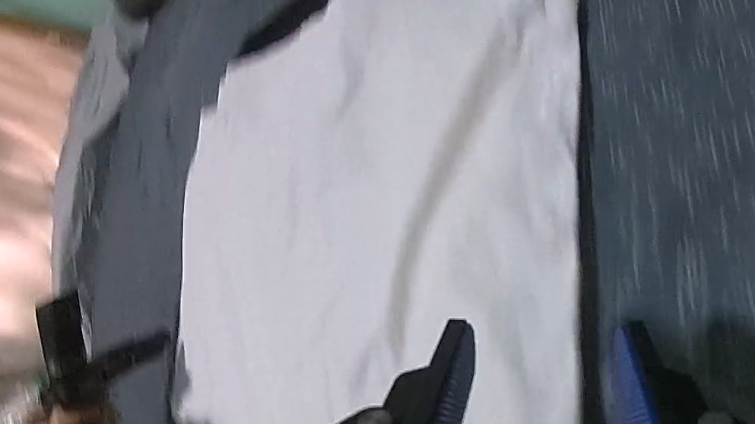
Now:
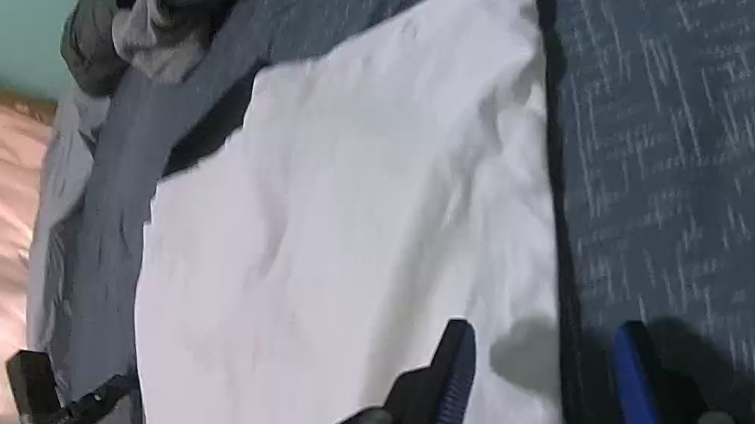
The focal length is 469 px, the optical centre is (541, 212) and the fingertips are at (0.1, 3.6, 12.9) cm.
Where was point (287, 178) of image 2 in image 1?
[368, 47]
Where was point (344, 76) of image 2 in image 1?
out of view
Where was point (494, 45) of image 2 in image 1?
out of view
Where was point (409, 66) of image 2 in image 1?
out of view
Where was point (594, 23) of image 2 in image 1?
out of view
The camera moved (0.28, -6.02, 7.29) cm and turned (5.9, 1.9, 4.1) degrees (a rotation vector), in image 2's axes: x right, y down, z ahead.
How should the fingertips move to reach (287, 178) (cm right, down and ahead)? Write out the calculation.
Same point in image 1: (368, 47)
Lens distortion: too large to triangulate
Depth by eye ≈ 24.5 cm
Right of the camera ≈ -14.9 cm
Down from the camera ≈ -2.0 cm
Offset = (right, down, depth) - fingertips = (-14.9, -2.0, 24.5) - (0.1, 3.6, 12.9) = (-15.0, -5.6, 11.6) cm
Is that point where the fingertips would close? no
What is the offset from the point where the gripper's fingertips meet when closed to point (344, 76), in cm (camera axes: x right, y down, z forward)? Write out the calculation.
Same point in image 1: out of view, so can't triangulate
Depth by eye ≈ 24.4 cm
Right of the camera ≈ -11.3 cm
Down from the camera ≈ -7.8 cm
Offset = (right, down, depth) - fingertips = (-11.3, -7.8, 24.4) - (0.1, 3.6, 12.9) = (-11.4, -11.4, 11.5) cm
Is that point where the fingertips would close? no
